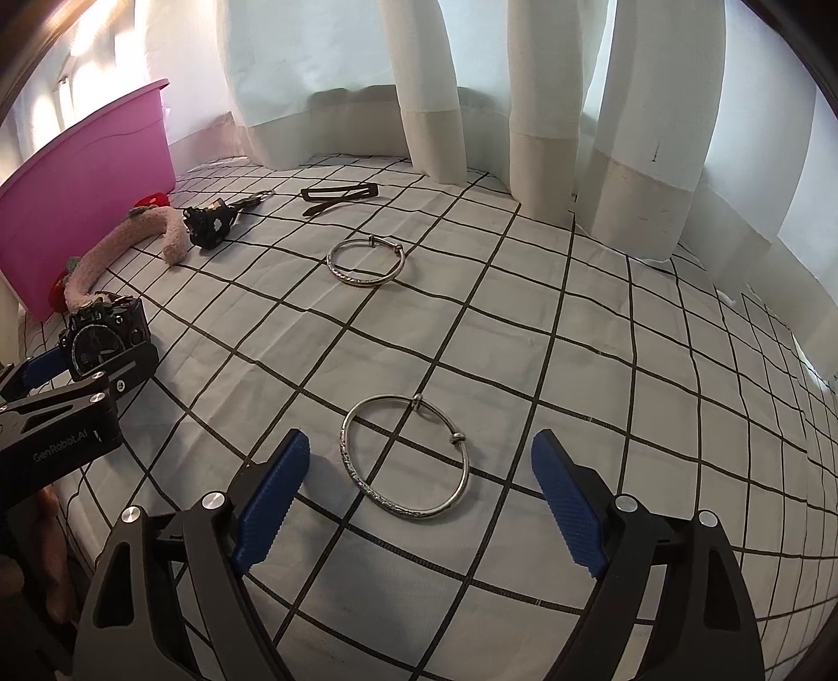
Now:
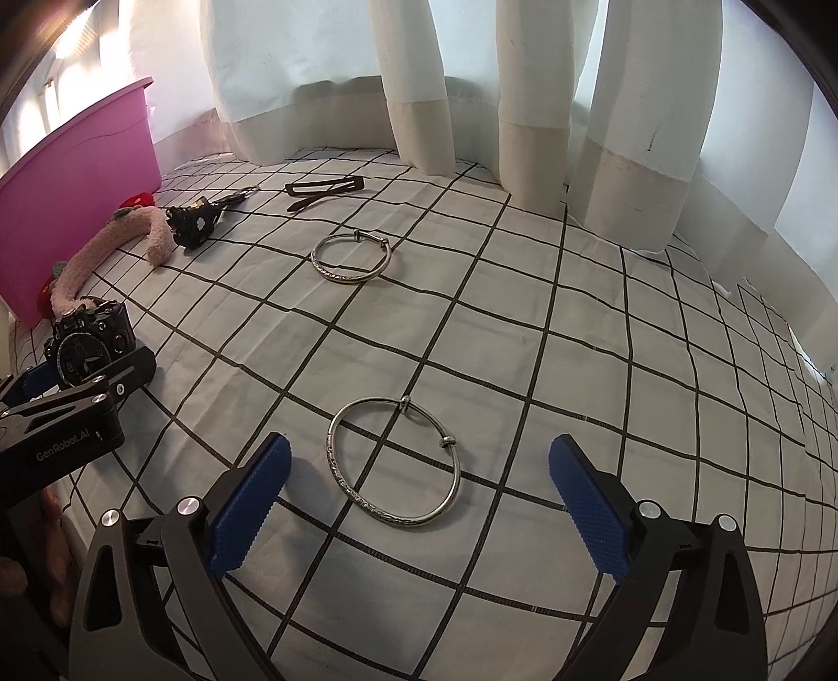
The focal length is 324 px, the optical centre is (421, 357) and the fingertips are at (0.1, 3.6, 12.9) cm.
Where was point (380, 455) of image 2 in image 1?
[392, 450]
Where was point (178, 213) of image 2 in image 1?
[195, 214]
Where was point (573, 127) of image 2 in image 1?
[582, 137]
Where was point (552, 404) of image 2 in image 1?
[558, 404]
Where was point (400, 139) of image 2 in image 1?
[413, 148]
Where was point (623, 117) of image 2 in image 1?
[629, 128]
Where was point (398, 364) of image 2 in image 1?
[409, 363]
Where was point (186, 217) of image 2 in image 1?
[203, 218]
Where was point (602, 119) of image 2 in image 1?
[609, 130]
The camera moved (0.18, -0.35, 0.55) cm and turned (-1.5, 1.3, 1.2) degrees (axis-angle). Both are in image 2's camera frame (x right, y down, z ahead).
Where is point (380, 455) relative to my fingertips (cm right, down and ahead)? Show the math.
In image 1: (392, 450)
Lens distortion: small
Corrected for the turn = (392, 450) rotated by (1.5, -1.3, -1.2) degrees = (387, 442)
Parallax in y = 442 - 455 = -13 px
Pixels from centre = 442 - 357 = 85 px
Depth = (focal length * move down - pixels from centre * move ahead) / parallax = (324 * (-0.35) - 85 * 0.55) / (-13) = (-113.4 - 46.75) / (-13) = -160.15 / (-13) = 12.3 cm
Right of the camera = (x - centre x) * depth / focal length = (380 - 421) * 12.3 / 324 = -1.6 cm
Down from the camera = (y - centre y) * depth / focal length = (455 - 357) * 12.3 / 324 = 3.7 cm
From the fingertips = (right, down, depth) - fingertips = (-1.6, 3.7, 12.3) - (0.1, 3.6, 12.9) = (-1.7, 0.1, -0.6) cm
Between the fingers? yes
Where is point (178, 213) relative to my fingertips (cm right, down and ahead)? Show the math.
In image 1: (195, 214)
Lens distortion: too large to triangulate
Estimated depth ≈ 16.9 cm
Right of the camera ≈ -17.8 cm
Down from the camera ≈ -10.6 cm
From the fingertips = (right, down, depth) - fingertips = (-17.8, -10.6, 16.9) - (0.1, 3.6, 12.9) = (-17.9, -14.2, 4.0) cm
Between the fingers? no
